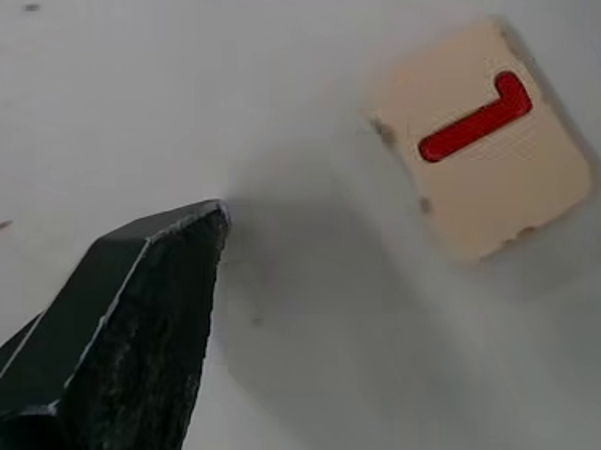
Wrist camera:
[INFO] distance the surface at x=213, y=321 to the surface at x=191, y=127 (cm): 3
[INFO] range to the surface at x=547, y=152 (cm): 10
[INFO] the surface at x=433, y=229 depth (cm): 10
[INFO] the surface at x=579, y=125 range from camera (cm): 10
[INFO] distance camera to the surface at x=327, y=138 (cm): 11
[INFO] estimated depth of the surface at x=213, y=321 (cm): 10
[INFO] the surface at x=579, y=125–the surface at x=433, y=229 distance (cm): 3
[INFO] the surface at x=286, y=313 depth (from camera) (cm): 10
